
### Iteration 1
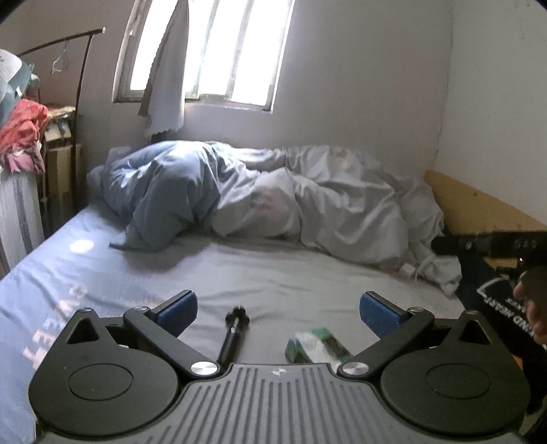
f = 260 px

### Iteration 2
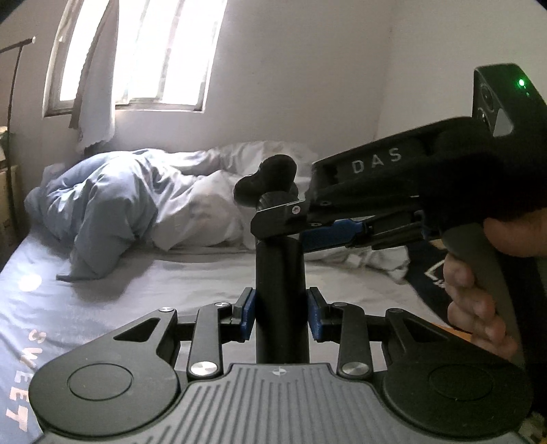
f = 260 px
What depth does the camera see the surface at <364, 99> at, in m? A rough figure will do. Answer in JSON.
{"value_m": 1.36}
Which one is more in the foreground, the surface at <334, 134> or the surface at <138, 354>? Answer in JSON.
{"value": "surface at <138, 354>"}
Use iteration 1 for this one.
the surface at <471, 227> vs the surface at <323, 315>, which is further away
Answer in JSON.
{"value": "surface at <471, 227>"}
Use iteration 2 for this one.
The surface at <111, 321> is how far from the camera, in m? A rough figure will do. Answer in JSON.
{"value_m": 0.47}
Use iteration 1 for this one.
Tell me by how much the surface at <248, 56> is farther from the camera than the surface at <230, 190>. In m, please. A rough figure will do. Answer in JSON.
{"value_m": 0.23}
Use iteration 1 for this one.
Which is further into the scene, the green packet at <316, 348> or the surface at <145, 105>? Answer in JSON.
{"value": "surface at <145, 105>"}
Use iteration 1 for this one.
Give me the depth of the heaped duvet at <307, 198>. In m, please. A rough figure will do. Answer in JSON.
{"value_m": 0.94}
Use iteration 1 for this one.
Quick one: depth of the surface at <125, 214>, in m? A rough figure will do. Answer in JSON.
{"value_m": 0.83}
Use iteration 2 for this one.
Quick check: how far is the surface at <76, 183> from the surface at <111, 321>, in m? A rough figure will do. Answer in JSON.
{"value_m": 0.62}
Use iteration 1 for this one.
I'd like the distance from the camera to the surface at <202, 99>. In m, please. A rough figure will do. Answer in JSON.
{"value_m": 1.17}
